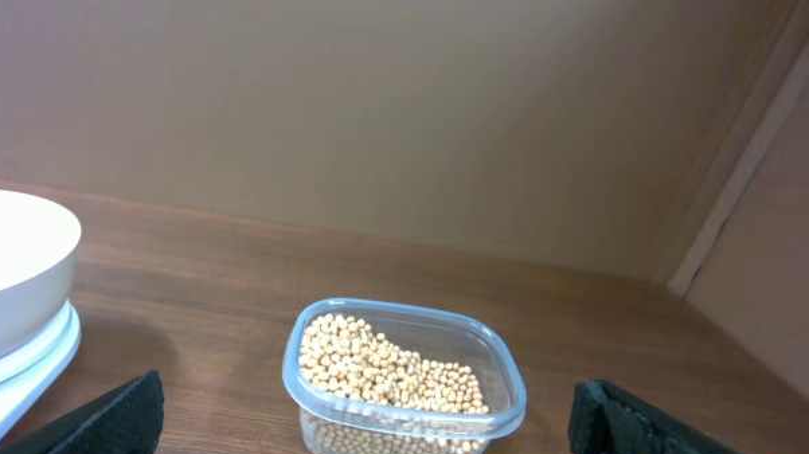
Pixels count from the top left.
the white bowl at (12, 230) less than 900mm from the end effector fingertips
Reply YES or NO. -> YES
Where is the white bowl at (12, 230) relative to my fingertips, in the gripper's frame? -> 283mm left / 60mm down / 235mm forward
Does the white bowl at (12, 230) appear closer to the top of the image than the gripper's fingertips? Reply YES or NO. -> YES
